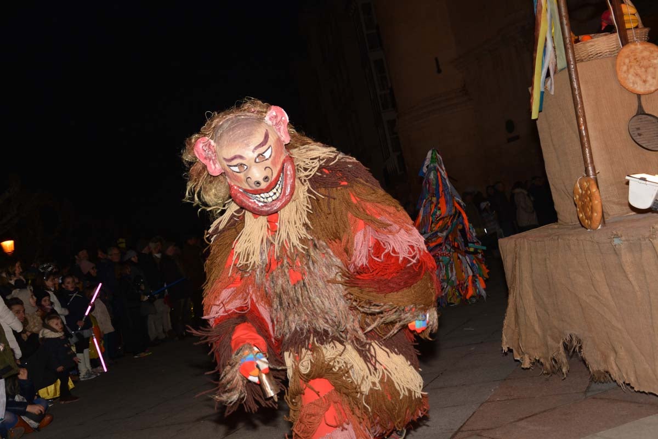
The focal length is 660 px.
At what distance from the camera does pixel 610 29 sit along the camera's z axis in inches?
192

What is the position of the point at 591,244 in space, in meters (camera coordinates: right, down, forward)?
(1.38, 0.13, 3.48)

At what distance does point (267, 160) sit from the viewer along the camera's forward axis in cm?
284

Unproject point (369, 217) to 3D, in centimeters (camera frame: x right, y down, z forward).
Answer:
(17, -1, 273)

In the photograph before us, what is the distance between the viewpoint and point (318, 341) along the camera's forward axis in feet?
8.88

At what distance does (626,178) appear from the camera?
3473mm

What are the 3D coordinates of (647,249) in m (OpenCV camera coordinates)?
(1.48, 0.14, 3.09)

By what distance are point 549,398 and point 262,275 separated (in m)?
2.11

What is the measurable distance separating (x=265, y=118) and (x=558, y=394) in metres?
2.45

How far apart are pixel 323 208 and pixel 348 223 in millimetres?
141

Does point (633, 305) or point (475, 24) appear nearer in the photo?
point (633, 305)

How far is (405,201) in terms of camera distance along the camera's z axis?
19312 mm

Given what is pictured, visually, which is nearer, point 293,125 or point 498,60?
point 293,125

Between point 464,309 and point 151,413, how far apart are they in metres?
3.84

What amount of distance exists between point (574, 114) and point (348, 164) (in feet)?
5.55

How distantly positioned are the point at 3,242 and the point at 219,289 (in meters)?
12.1

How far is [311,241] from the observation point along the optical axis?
280 centimetres

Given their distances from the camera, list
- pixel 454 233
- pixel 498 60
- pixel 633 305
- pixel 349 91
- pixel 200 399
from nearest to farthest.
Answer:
1. pixel 633 305
2. pixel 200 399
3. pixel 454 233
4. pixel 498 60
5. pixel 349 91

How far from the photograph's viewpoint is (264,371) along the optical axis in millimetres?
2570

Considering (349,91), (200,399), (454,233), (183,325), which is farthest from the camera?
(349,91)

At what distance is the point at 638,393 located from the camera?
3633mm

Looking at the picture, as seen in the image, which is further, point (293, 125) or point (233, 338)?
point (293, 125)

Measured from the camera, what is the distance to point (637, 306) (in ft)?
10.6
